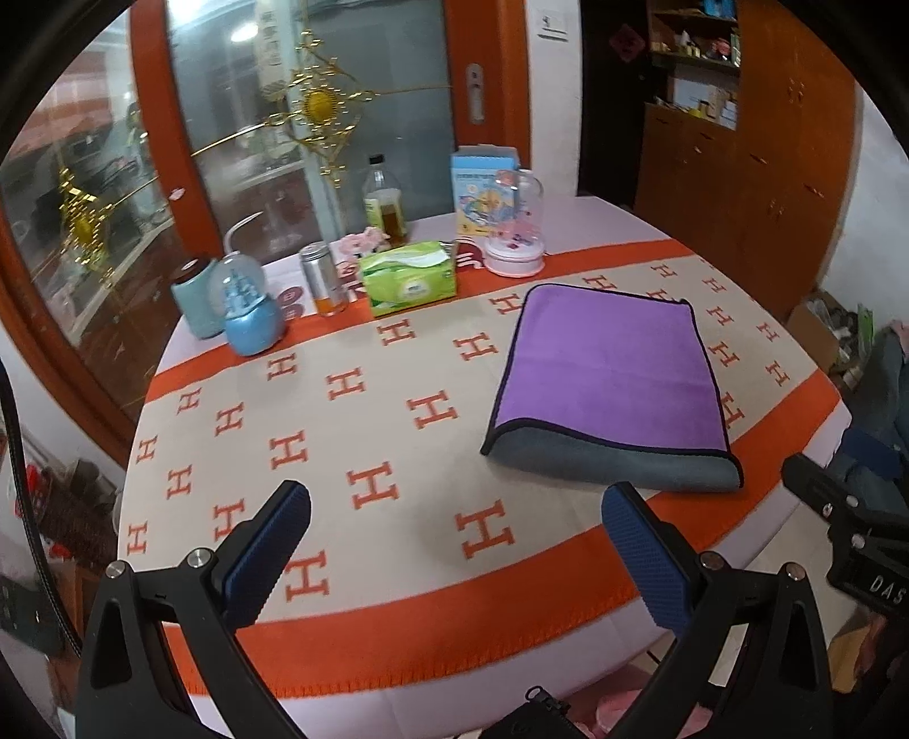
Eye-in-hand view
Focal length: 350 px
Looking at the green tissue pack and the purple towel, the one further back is the green tissue pack.
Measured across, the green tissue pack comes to 0.133 m.
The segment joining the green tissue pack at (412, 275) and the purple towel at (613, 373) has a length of 0.305 m.
